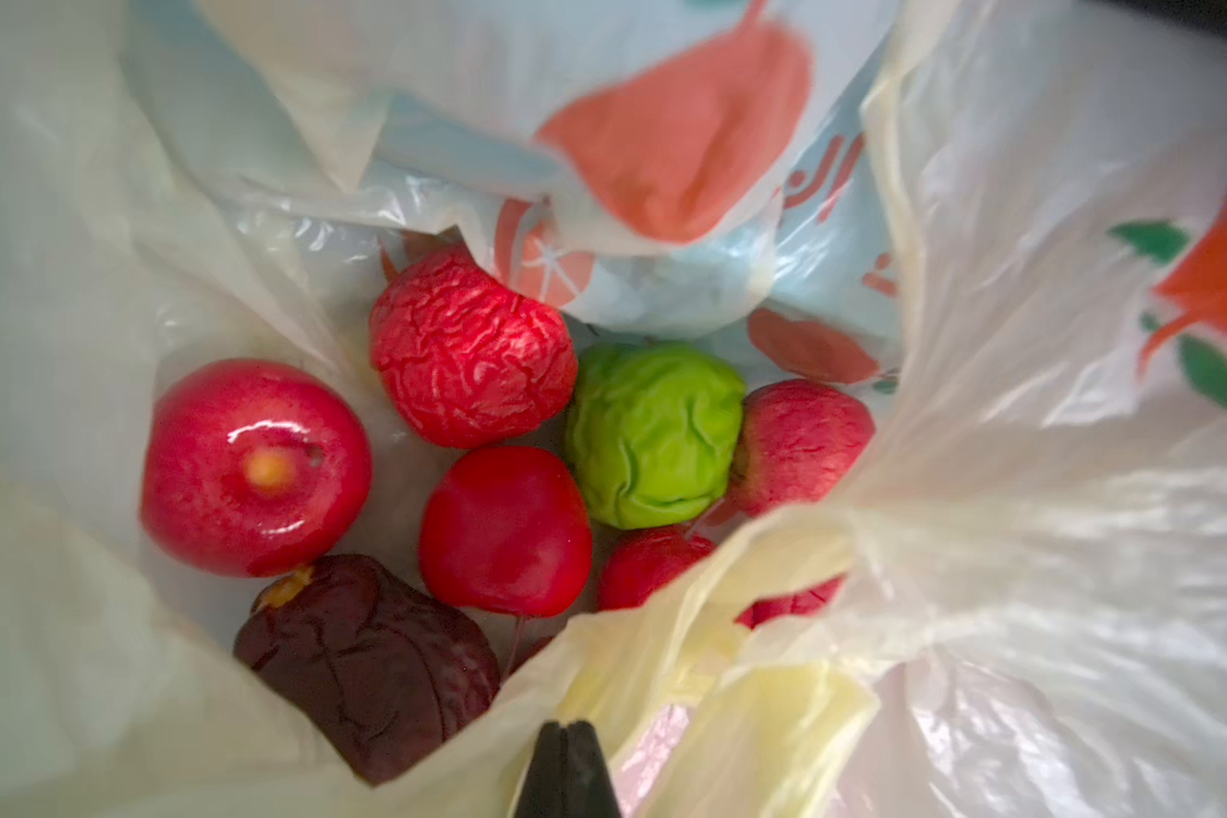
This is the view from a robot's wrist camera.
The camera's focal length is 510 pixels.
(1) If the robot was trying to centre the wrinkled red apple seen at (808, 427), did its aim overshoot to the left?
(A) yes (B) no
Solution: A
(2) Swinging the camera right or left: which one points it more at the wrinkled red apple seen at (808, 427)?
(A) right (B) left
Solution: A
